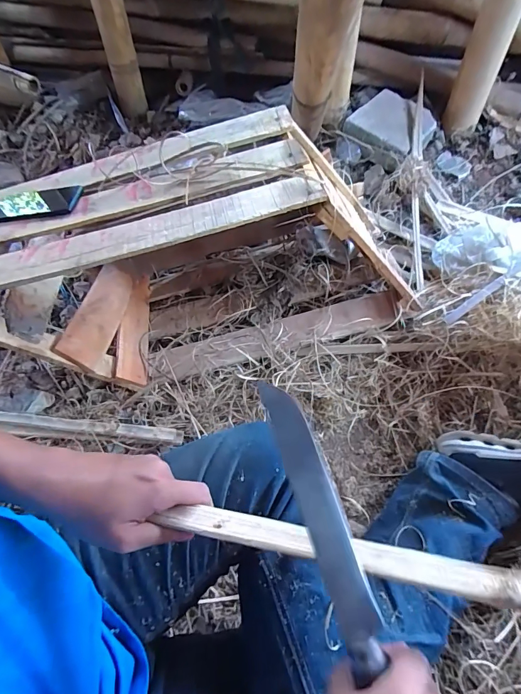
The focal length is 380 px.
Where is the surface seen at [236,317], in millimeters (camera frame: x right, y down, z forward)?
(-55, -63, 818)

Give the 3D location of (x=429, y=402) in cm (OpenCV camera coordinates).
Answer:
(33.2, 11.1, 74.5)

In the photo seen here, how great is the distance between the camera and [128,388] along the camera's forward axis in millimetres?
775

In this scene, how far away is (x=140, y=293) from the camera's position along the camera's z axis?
0.89 meters

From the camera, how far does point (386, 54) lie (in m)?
1.15

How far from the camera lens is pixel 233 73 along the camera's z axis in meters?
1.23

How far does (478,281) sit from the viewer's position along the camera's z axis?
0.80 m

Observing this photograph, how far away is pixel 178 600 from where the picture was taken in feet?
1.36

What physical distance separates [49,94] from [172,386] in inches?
51.38

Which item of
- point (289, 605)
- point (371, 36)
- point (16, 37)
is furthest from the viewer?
point (16, 37)

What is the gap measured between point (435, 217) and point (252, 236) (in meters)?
0.45

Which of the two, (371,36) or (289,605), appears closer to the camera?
(289,605)

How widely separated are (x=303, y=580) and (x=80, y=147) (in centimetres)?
135.2

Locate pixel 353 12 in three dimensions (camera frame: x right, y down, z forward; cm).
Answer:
(11.6, -42.3, 49.0)

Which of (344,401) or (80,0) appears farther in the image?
(80,0)

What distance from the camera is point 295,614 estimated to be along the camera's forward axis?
1.233 feet

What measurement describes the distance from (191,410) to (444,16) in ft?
4.49

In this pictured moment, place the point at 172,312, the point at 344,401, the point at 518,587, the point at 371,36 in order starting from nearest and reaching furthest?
the point at 518,587, the point at 344,401, the point at 172,312, the point at 371,36

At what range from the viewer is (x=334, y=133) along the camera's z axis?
3.682ft

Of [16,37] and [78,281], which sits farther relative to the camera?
[16,37]

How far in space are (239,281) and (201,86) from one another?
2.764ft

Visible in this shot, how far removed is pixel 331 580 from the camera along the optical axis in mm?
255

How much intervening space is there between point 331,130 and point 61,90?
0.98 m
